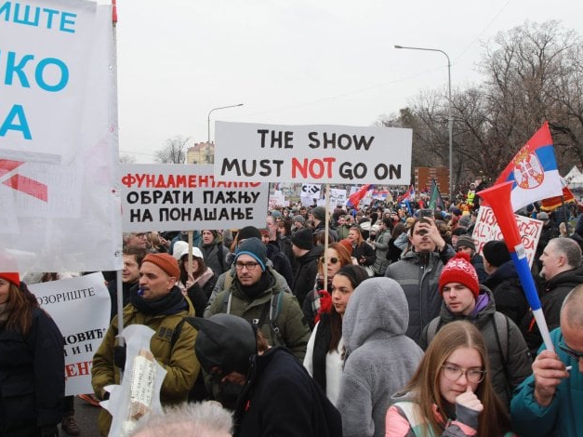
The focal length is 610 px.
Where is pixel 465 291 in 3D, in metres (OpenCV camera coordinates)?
(1.09, 0.46, 3.77)

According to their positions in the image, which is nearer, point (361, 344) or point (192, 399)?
point (361, 344)

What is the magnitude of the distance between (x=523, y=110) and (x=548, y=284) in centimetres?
3764

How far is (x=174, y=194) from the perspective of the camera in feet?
23.0

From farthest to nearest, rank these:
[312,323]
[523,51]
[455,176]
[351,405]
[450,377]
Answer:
[455,176], [523,51], [312,323], [351,405], [450,377]

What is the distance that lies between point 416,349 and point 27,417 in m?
2.68

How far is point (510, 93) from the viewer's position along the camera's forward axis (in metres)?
41.0

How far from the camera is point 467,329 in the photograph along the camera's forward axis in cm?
265

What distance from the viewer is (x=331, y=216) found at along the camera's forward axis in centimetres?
1606

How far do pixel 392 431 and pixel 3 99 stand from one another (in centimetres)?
259

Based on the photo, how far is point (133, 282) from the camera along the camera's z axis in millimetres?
6363

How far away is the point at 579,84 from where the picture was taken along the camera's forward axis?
42824mm

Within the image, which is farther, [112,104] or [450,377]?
[112,104]

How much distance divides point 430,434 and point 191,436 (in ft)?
4.26

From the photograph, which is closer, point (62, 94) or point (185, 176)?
point (62, 94)

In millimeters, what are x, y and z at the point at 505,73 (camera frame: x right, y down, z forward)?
(16000, -10818, 44629)

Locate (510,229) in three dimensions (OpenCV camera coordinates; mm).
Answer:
(970, 47, 2640)

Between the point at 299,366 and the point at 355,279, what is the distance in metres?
1.71

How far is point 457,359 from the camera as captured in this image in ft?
8.40

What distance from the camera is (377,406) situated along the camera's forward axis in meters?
3.31

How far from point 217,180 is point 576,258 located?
3706 millimetres

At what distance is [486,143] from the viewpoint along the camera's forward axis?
43756mm

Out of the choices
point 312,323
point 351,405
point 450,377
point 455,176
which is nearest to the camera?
point 450,377
